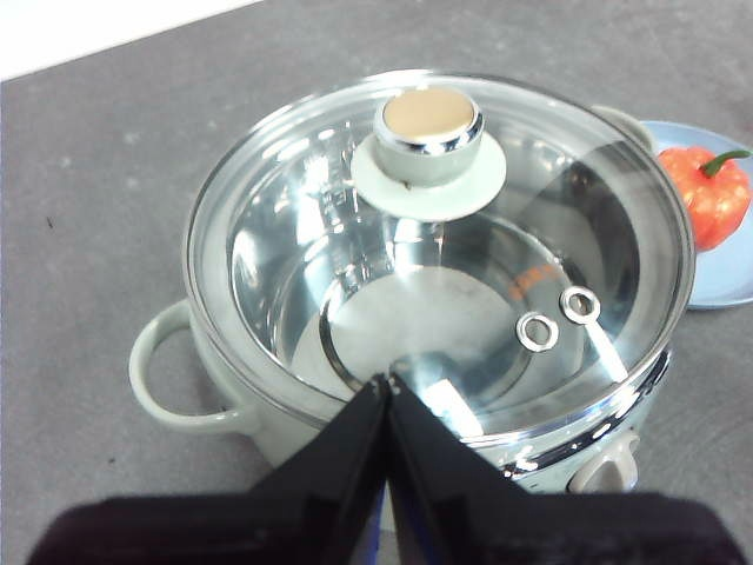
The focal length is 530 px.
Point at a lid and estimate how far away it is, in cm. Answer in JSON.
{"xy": [521, 300], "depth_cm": 33.8}
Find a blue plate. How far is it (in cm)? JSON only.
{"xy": [722, 285], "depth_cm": 39.0}
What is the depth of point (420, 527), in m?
0.082
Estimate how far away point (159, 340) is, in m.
0.259
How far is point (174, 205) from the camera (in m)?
0.485
